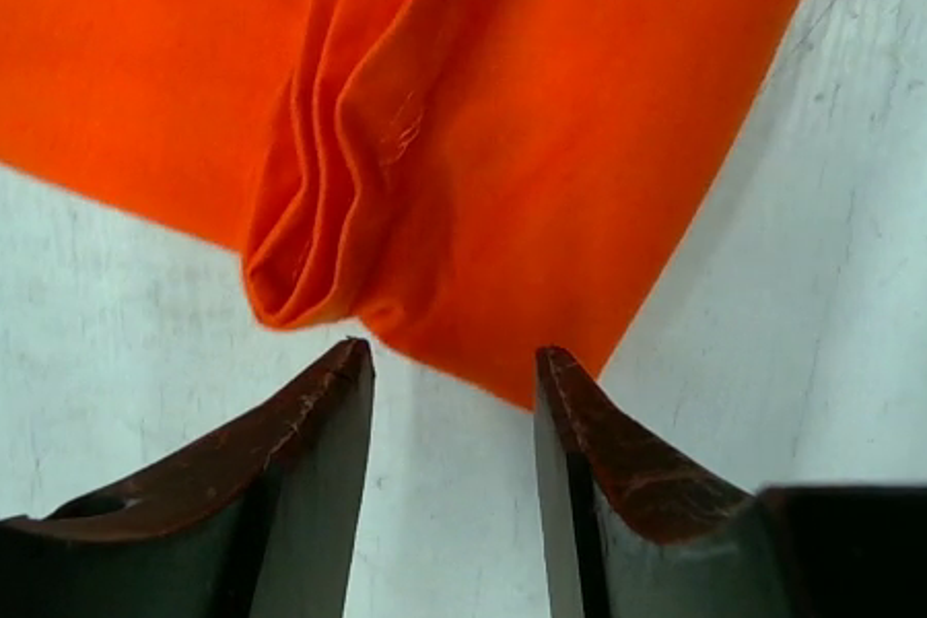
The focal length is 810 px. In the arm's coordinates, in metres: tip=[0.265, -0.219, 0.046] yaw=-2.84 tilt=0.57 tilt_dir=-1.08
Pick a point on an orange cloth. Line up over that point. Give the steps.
Orange cloth: at (415, 38)
Going straight down, the gripper lands at: (464, 326)
Gap right in the picture ≈ -0.006 m
Gap up in the picture ≈ 0.057 m
Picture right, in the arm's axes = (cos(yaw), sin(yaw)) = (cos(-2.84), sin(-2.84)) = (-0.955, -0.297)
Picture up, in the arm's axes = (-sin(yaw), cos(yaw)) = (0.297, -0.955)
Move = gap right × picture right + gap up × picture up = -0.006 × (-0.955, -0.297) + 0.057 × (0.297, -0.955) = (0.023, -0.053) m
New position = tip + move = (0.265, -0.219) + (0.023, -0.053) = (0.288, -0.272) m
Distance to move = √(0.023² + (-0.053)²) = 0.058 m
Lined up before the move (within 0.02 m)? 0.058 ≥ 0.02, so no
